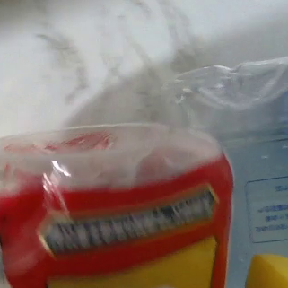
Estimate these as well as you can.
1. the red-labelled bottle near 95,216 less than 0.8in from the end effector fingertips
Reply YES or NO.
NO
